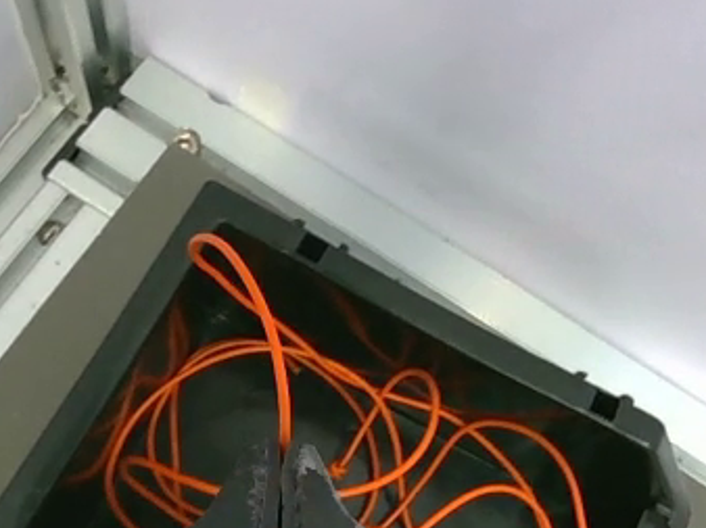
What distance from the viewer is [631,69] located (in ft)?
0.734

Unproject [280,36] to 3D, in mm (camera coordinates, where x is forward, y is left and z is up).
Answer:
(293, 26, 78)

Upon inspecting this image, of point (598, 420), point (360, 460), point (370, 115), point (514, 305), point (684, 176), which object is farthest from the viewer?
point (514, 305)

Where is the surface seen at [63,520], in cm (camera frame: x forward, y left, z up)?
(22.2, 8.3, -7.4)

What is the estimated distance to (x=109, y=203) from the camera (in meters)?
0.320

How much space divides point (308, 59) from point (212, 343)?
0.105 m

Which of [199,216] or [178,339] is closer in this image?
[199,216]

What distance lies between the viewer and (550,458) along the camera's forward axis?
9.95 inches

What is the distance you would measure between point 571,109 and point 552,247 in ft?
0.225

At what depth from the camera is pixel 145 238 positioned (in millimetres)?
305

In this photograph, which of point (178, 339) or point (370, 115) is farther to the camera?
point (370, 115)

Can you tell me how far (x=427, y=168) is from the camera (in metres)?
0.308

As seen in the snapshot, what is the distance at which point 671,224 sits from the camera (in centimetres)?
26.2

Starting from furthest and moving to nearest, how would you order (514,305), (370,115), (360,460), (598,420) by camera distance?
(514,305) > (370,115) > (360,460) > (598,420)

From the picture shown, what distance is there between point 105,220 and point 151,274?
0.113 meters

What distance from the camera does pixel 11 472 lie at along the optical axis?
26.4cm

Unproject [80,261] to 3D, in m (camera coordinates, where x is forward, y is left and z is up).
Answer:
(0.298, 0.102, 0.001)

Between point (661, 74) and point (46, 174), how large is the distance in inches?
8.96

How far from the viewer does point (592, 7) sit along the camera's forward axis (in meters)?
0.215

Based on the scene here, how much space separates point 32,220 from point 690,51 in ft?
0.779

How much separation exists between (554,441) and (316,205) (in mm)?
140

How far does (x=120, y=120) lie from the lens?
337 millimetres

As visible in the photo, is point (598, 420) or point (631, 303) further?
point (631, 303)
